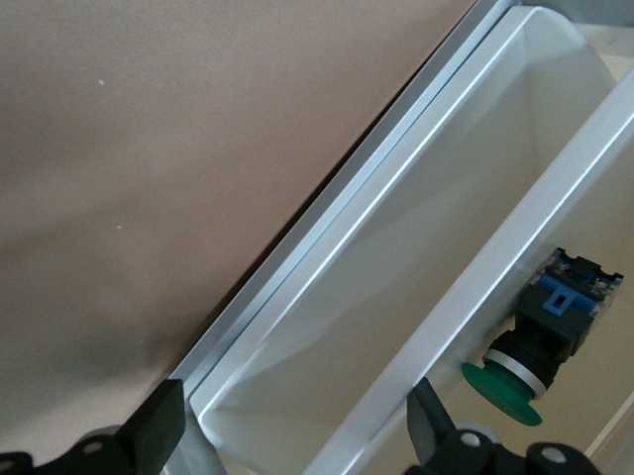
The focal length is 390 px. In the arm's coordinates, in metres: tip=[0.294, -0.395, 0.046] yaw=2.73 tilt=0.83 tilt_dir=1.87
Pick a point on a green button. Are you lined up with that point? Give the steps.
Green button: at (539, 331)
Going straight down, the gripper lands at: (267, 347)
Offset right in the picture ≈ 0.108 m
Offset up in the picture ≈ 0.003 m
Picture right, in the arm's axes = (cos(yaw), sin(yaw)) = (cos(2.73), sin(2.73)) = (-0.916, 0.400)
Picture up, in the arm's axes = (-sin(yaw), cos(yaw)) = (-0.400, -0.916)
Move = offset right · picture right + offset up · picture up = 0.108 · (-0.916, 0.400) + 0.003 · (-0.400, -0.916) = (-0.100, 0.040) m
Goal = tip + move = (0.294, -0.395) + (-0.100, 0.040) = (0.194, -0.355) m
Length of the move = √((-0.100)² + 0.040²) = 0.108 m
Lined up (within 0.02 m)? 0.108 ≥ 0.02, so no
